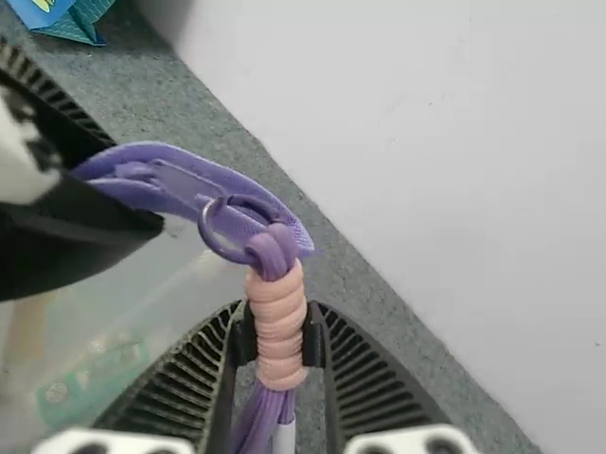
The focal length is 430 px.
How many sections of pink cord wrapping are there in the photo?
There is one section of pink cord wrapping.
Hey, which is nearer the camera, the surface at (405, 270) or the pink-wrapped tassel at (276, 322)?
pink-wrapped tassel at (276, 322)
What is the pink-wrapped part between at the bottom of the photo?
Two black ribbed gripper fingers
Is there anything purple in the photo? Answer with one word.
Yes
